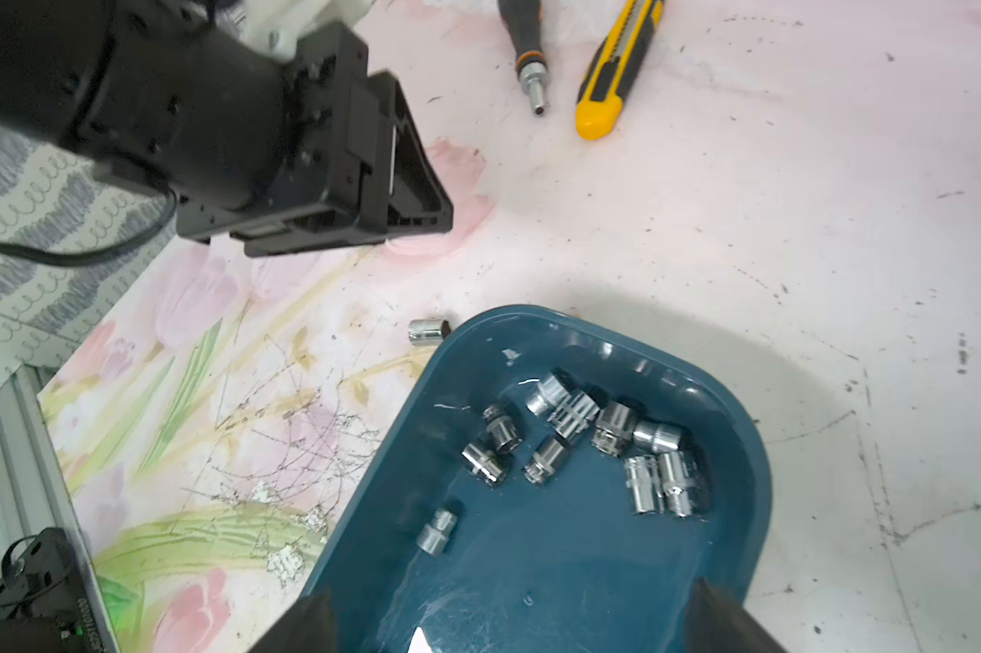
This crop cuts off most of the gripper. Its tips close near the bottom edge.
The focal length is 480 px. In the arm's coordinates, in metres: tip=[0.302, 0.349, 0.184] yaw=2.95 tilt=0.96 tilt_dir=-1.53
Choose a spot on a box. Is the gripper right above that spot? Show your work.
Box: at (567, 630)
Where the gripper would land: (611, 607)
Error right in the image ≈ -0.024 m
Error up in the image ≈ -0.010 m
Image right, in the arm's axes = (cos(yaw), sin(yaw)) = (cos(2.95), sin(2.95)) = (-0.982, 0.190)
Image up, in the arm's axes = (-sin(yaw), cos(yaw)) = (-0.190, -0.982)
Move = error right × image right + error up × image up = -0.024 × (-0.982, 0.190) + (-0.010) × (-0.190, -0.982) = (0.025, 0.005) m
New position = tip + move = (0.302, 0.349) + (0.025, 0.005) = (0.327, 0.354) m
Length of the move = √(0.025² + 0.005²) = 0.025 m
Lined up (within 0.02 m)? 0.025 ≥ 0.02, so no
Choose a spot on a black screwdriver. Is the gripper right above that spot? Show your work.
Black screwdriver: at (520, 34)
Where the gripper would land: (611, 607)
Error right in the image ≈ -0.032 m
Error up in the image ≈ 0.385 m
Image right, in the arm's axes = (cos(yaw), sin(yaw)) = (cos(2.95), sin(2.95)) = (-0.982, 0.190)
Image up, in the arm's axes = (-sin(yaw), cos(yaw)) = (-0.190, -0.982)
Move = error right × image right + error up × image up = -0.032 × (-0.982, 0.190) + 0.385 × (-0.190, -0.982) = (-0.042, -0.384) m
New position = tip + move = (0.302, 0.349) + (-0.042, -0.384) = (0.260, -0.035) m
Length of the move = √((-0.042)² + (-0.384)²) = 0.386 m
Lined up (within 0.02 m)? 0.386 ≥ 0.02, so no
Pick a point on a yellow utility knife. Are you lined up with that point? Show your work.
Yellow utility knife: at (622, 48)
Where the gripper would land: (611, 607)
Error right in the image ≈ 0.044 m
Error up in the image ≈ 0.346 m
Image right, in the arm's axes = (cos(yaw), sin(yaw)) = (cos(2.95), sin(2.95)) = (-0.982, 0.190)
Image up, in the arm's axes = (-sin(yaw), cos(yaw)) = (-0.190, -0.982)
Move = error right × image right + error up × image up = 0.044 × (-0.982, 0.190) + 0.346 × (-0.190, -0.982) = (-0.109, -0.331) m
New position = tip + move = (0.302, 0.349) + (-0.109, -0.331) = (0.193, 0.018) m
Length of the move = √((-0.109)² + (-0.331)²) = 0.348 m
Lined up (within 0.02 m)? 0.348 ≥ 0.02, so no
